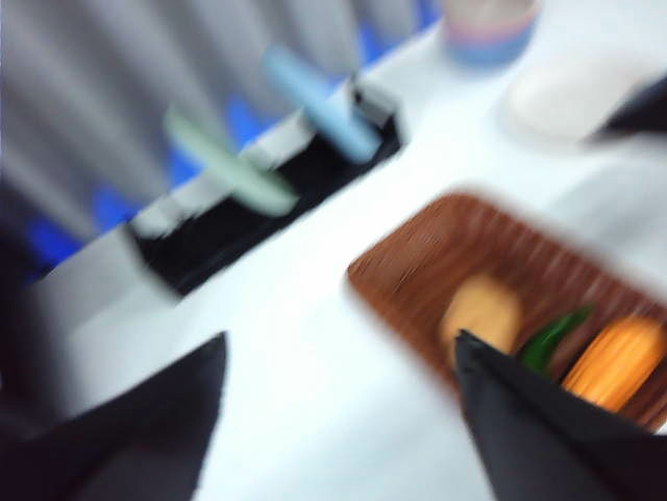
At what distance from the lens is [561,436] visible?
0.080 m

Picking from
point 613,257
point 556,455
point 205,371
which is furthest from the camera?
point 613,257

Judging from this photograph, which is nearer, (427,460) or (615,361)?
(615,361)

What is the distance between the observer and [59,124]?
646 millimetres

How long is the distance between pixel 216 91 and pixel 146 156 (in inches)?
5.75

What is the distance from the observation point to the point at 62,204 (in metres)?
0.709

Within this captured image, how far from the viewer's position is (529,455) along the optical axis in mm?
90

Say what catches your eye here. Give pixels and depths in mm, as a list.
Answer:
- glossy green cucumber [552, 336]: 437 mm
- bumpy orange corn [617, 361]: 384 mm

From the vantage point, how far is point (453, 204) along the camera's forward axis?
54.1 cm

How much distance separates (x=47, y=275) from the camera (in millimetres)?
758

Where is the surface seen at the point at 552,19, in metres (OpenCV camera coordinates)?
(0.349, -0.383, 0.785)

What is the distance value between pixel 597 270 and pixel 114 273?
642mm

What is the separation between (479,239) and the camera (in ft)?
1.794

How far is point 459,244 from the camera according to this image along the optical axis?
1.844 feet

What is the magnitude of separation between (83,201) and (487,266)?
594mm

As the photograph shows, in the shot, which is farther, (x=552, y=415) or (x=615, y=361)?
(x=615, y=361)

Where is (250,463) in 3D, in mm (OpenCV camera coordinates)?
(-93, 218, 487)

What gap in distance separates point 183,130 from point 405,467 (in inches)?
16.62
